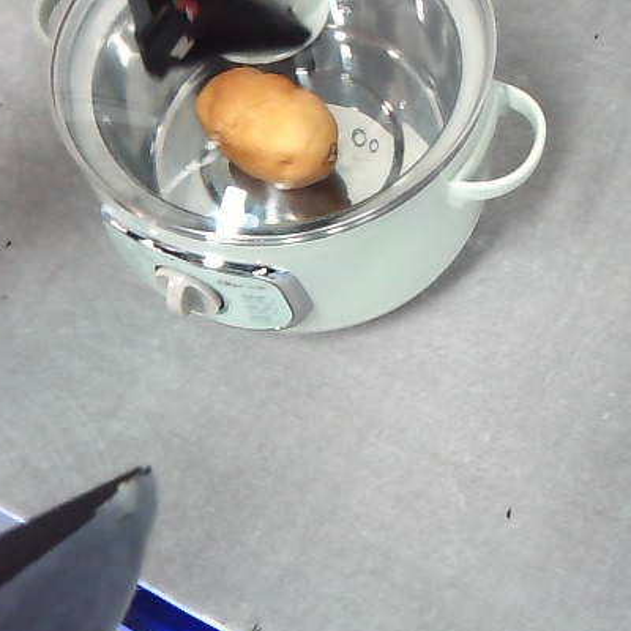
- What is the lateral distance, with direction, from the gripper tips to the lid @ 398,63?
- left 0.011 m
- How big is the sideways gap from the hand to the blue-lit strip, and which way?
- left 0.149 m
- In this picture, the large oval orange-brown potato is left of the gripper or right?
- left
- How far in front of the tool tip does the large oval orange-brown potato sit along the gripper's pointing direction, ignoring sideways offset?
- 0.306 m
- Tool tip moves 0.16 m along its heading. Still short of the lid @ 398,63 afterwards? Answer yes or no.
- yes
